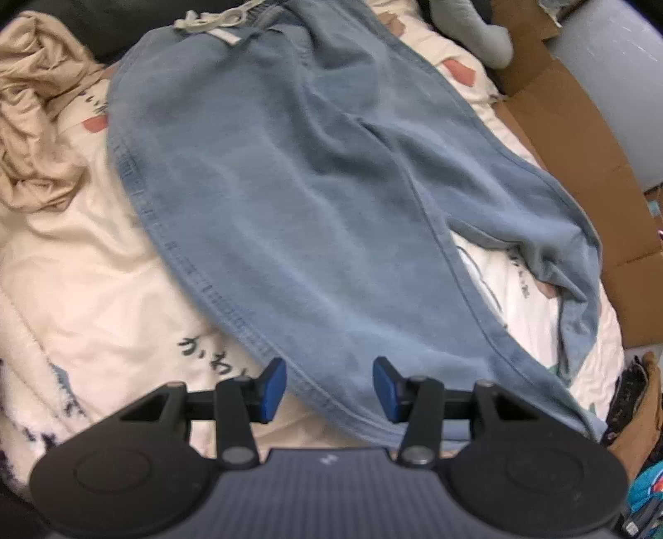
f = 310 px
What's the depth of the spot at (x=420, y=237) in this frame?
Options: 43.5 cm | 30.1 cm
30.1 cm

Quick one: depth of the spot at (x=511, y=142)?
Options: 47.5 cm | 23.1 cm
47.5 cm

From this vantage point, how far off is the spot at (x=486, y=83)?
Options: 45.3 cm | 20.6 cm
45.3 cm

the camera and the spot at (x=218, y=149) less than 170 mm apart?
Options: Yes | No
No

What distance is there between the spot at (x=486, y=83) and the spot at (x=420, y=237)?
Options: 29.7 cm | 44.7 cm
44.7 cm

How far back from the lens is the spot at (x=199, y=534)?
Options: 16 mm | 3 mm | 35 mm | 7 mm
35 mm

